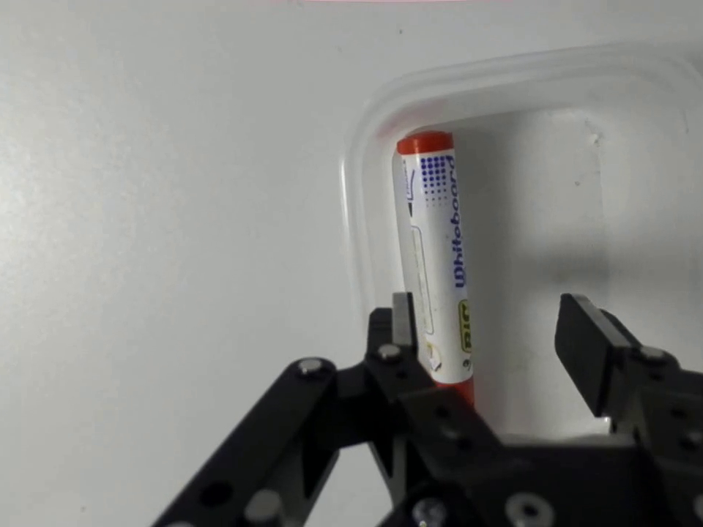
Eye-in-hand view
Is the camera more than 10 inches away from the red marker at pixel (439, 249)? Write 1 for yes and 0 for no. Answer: 0
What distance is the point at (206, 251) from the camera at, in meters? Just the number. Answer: 0.223
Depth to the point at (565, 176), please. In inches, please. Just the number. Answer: 8.1
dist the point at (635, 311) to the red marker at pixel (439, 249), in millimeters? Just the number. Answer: 91
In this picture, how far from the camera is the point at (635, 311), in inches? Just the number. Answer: 8.5
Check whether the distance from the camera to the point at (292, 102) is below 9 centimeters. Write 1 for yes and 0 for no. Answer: 0
